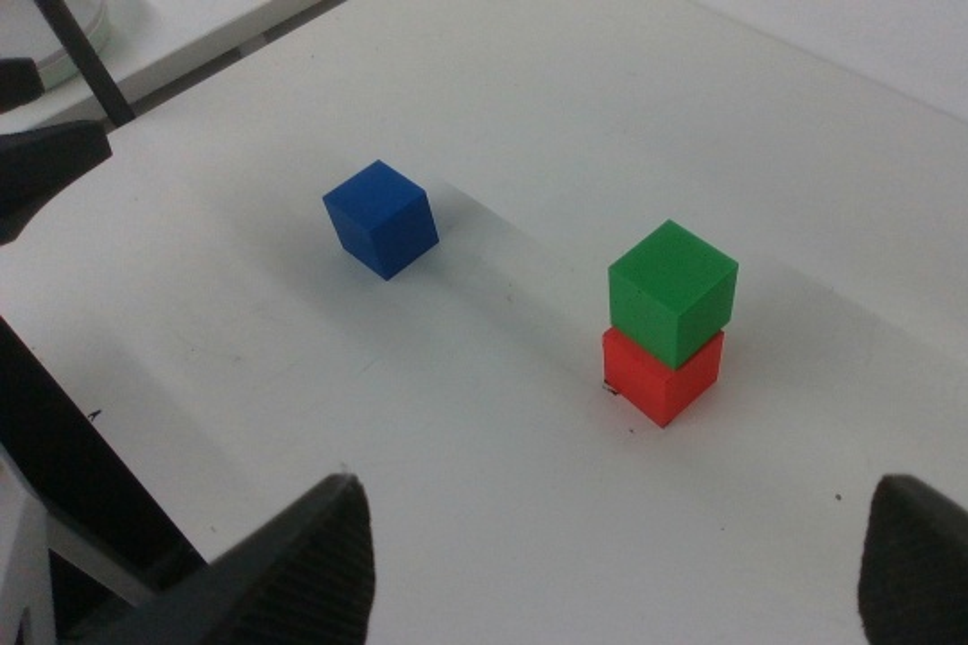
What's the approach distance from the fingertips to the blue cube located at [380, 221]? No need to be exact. 42 cm
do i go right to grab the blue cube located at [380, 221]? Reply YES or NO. NO
